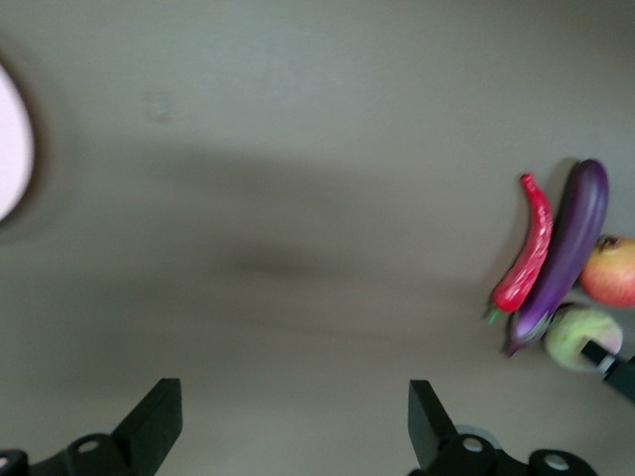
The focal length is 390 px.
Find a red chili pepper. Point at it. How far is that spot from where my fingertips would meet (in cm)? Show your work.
Where the fingertips would meet: at (296, 387), depth: about 16.4 cm
Red chili pepper: at (512, 290), depth: about 43.9 cm
Ahead = object depth - fingertip depth = 43.9 - 16.4 = 27.5 cm
Right of the fingertips: about 23.0 cm
Down from the fingertips: about -0.7 cm
Total distance = sqrt(ahead^2 + right^2 + down^2) = sqrt(27.5^2 + 23.0^2 + (-0.7)^2) = 35.9 cm
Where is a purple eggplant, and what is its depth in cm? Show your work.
Position in the image: (585, 198)
Opposite edges: (529, 344), (601, 162)
Size in the image = sqrt((601 - 529)^2 + (344 - 162)^2) = 196 px
Real size: about 21.8 cm
Distance = focal length * real size / size in the image = 390 * 21.8 / 196 = 43.4 cm
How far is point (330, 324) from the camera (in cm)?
44.3
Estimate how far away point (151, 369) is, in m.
0.426
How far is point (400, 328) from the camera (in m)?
0.459
